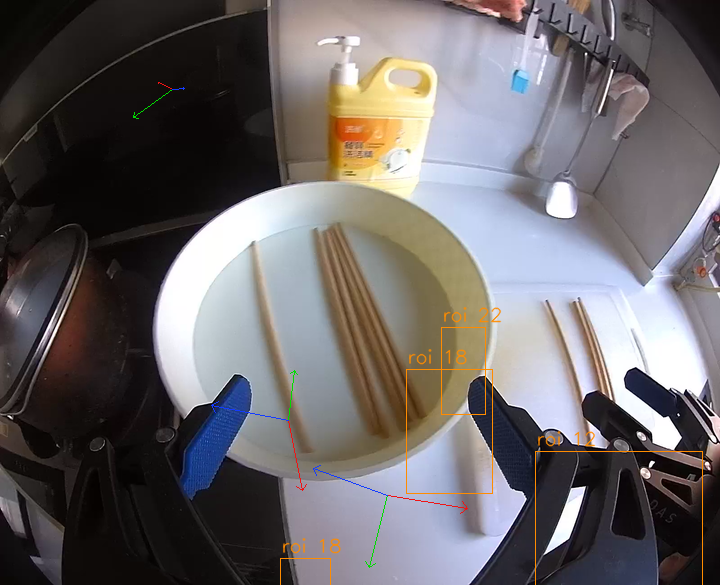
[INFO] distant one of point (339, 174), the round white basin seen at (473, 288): Point (339, 174).
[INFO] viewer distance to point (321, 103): 33.0 cm.
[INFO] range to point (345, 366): 23.1 cm.
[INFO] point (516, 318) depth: 28.5 cm.
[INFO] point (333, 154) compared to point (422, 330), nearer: Point (422, 330).
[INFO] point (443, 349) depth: 24.8 cm.
